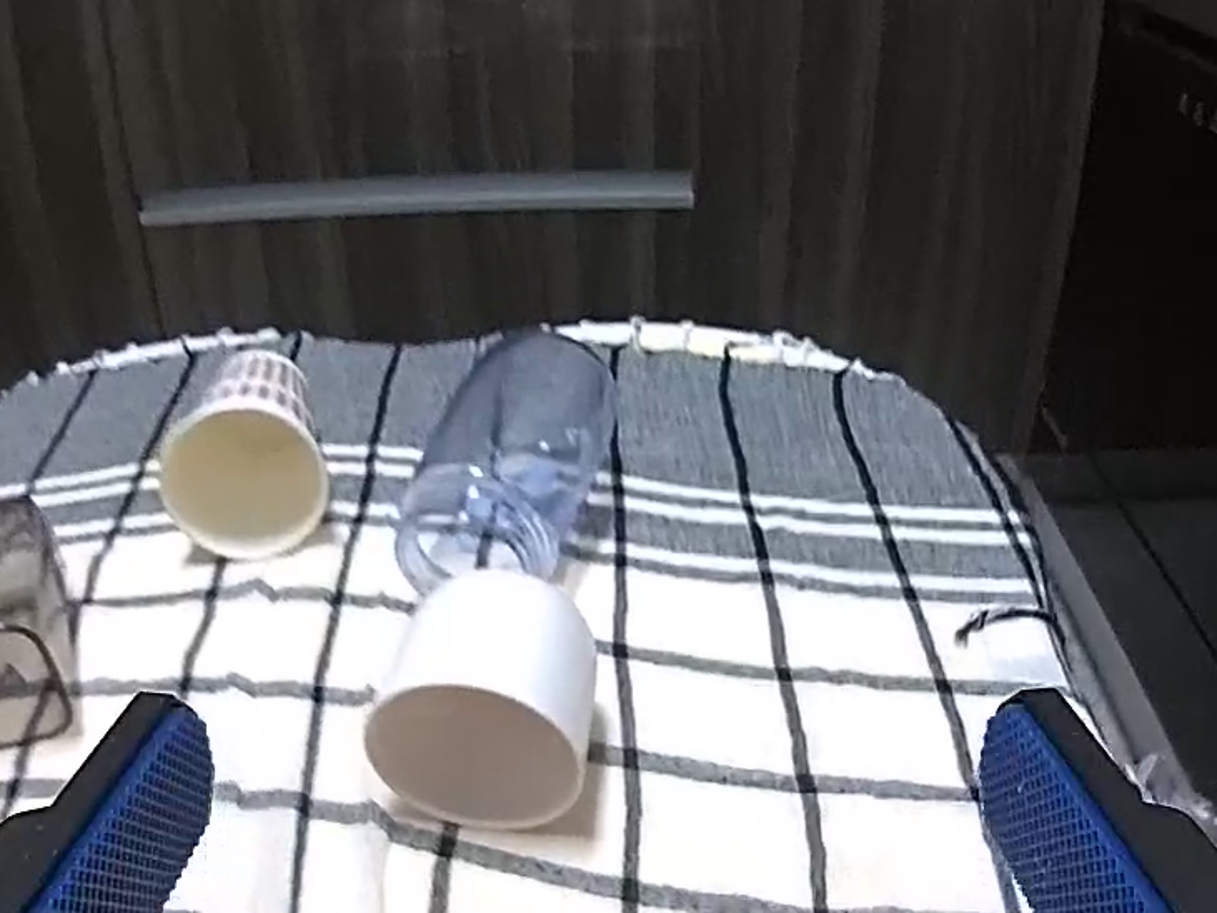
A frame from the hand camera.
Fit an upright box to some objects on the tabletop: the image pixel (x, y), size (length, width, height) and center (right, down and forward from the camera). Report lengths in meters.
1. white cup: [483, 713]; [0.066, 0.053, 0.064]; [-0.038, 0.080, 0.318] m

